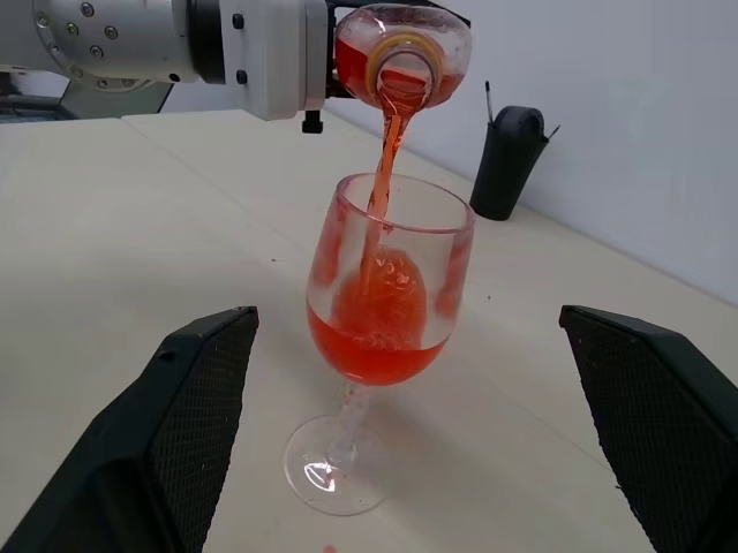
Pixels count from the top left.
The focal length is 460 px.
I'd like the distance from the camera to pixel 390,111. -> 18.8 centimeters or so.
Is pixel 130,311 in excess of 70 centimeters from the lens? Reply YES or NO. -> NO
Quick one: depth of pixel 469,418? -> Its depth is about 32.7 centimeters.
Depth to pixel 648,207, please. -> 56.7 centimeters, roughly.
How do pixel 265,478 and pixel 341,234 compare, which is closer to the camera? -> I'd say pixel 341,234.
How much distance separates the camera from pixel 178,528? -> Estimated at 6.5 centimeters.
How distant is pixel 178,528 from pixel 265,478? -> About 21.1 centimeters.
What's the as-the-crow-flies distance from pixel 130,311 to pixel 390,111? -> Around 26.7 centimeters.
